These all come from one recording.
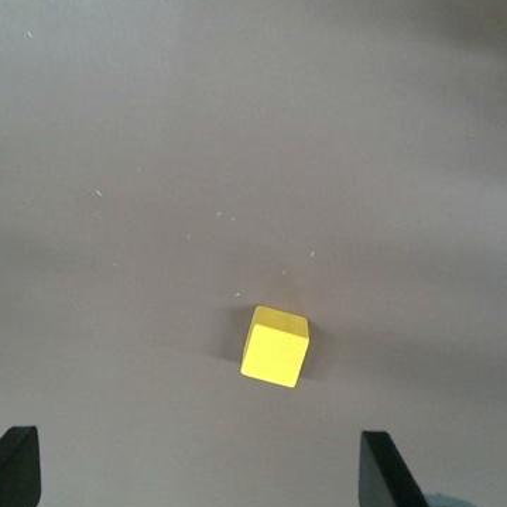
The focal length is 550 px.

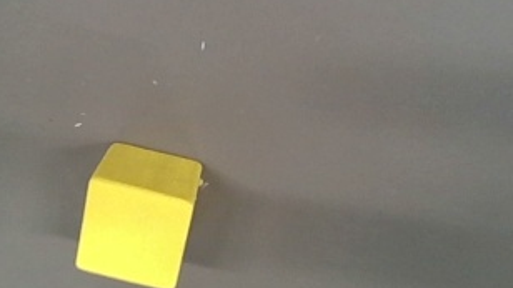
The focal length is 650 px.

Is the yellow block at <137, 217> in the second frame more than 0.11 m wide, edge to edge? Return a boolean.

false

